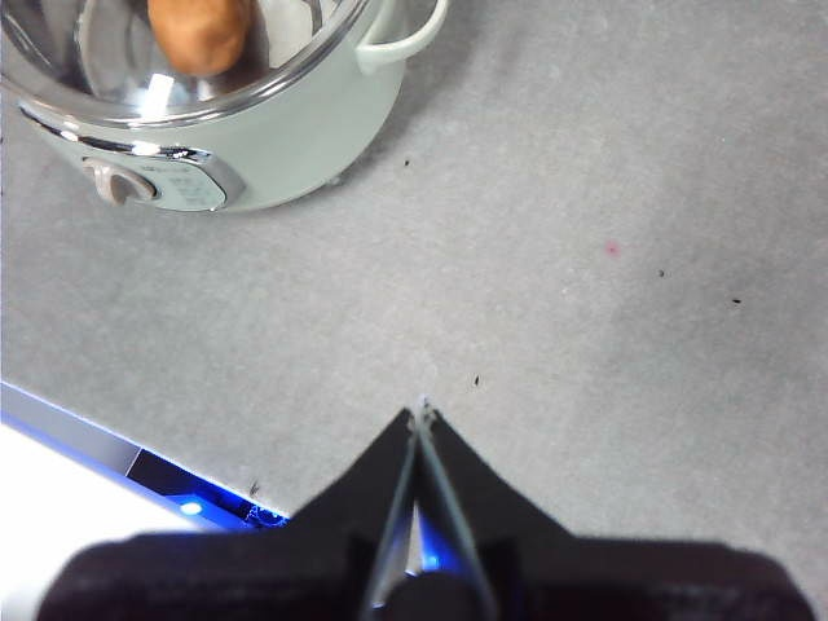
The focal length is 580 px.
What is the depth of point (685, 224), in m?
0.42
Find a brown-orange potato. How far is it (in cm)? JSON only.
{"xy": [197, 32], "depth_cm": 33.9}
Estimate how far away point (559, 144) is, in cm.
42.9
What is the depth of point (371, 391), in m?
0.40
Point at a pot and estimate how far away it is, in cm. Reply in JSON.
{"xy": [247, 144], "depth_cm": 31.7}
